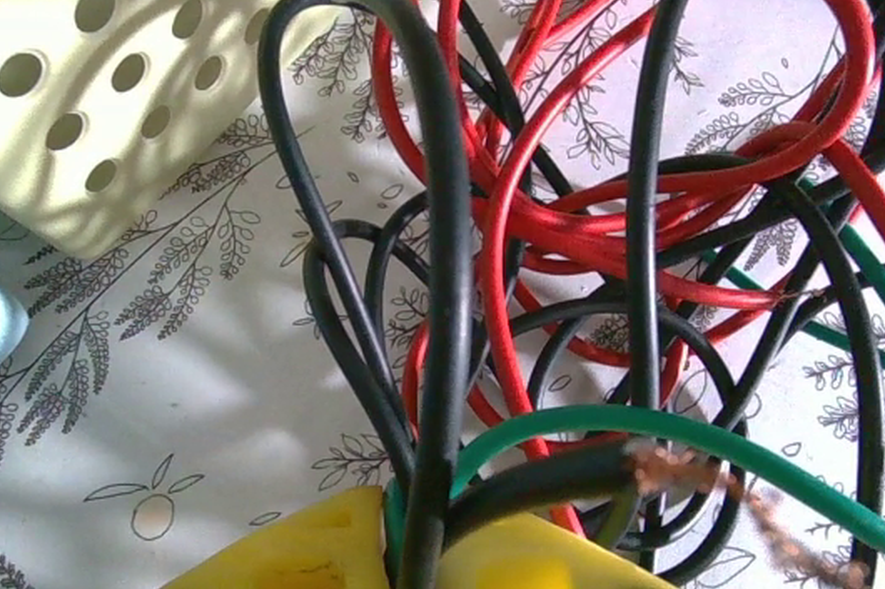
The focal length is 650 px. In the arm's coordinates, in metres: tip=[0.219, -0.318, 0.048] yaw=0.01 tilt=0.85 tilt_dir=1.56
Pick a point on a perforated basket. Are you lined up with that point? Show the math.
Perforated basket: at (59, 35)
Going straight down, the gripper lands at: (413, 524)
Error right in the picture ≈ -0.051 m
Error up in the picture ≈ 0.065 m
Picture right, in the arm's axes = (cos(yaw), sin(yaw)) = (cos(0.01), sin(0.01)) = (1.000, 0.010)
Picture up, in the arm's axes = (-sin(yaw), cos(yaw)) = (-0.010, 1.000)
Move = error right × picture right + error up × picture up = -0.051 × (1.000, 0.010) + 0.065 × (-0.010, 1.000) = (-0.052, 0.064) m
Target = tip + move = (0.219, -0.318) + (-0.052, 0.064) = (0.167, -0.254) m
Distance to move = √((-0.052)² + 0.064²) = 0.082 m
Lined up (within 0.02 m)? 0.082 ≥ 0.02, so no
